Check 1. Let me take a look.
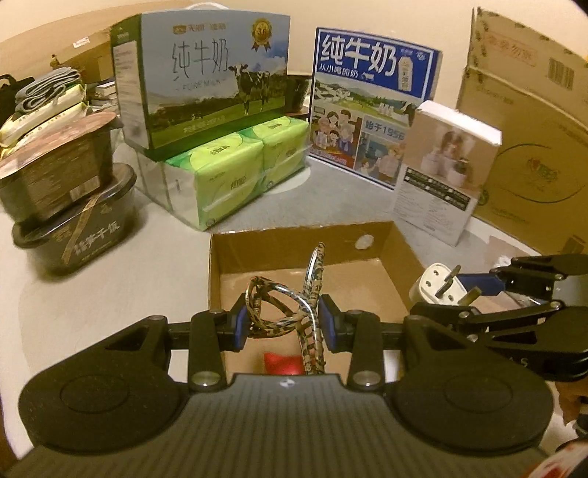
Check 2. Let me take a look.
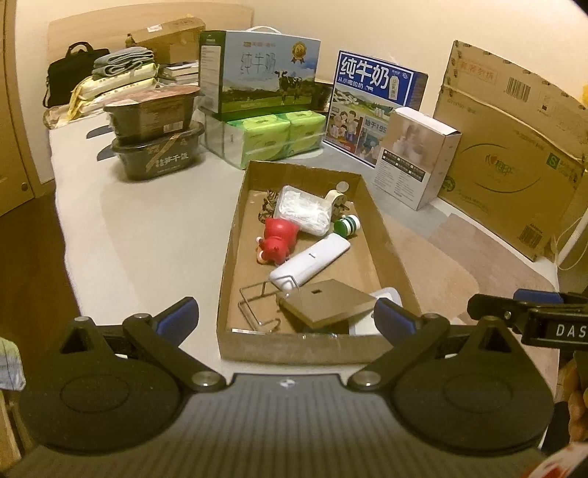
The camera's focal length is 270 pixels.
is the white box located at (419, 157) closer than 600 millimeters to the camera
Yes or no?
Yes
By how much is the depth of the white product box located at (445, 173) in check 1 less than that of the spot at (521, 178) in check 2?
96 millimeters
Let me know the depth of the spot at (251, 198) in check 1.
Approximately 423 millimeters
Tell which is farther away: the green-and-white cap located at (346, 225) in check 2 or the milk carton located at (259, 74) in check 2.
The milk carton
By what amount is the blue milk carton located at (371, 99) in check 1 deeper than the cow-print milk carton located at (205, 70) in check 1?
Approximately 113 millimeters
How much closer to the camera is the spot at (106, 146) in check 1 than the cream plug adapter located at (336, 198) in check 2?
164 millimeters
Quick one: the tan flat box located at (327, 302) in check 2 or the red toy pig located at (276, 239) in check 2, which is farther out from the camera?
The red toy pig
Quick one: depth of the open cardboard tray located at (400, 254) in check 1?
Approximately 299 millimeters
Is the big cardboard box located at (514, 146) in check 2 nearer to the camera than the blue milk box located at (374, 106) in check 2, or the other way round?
The big cardboard box
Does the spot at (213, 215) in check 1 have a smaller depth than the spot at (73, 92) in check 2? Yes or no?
Yes
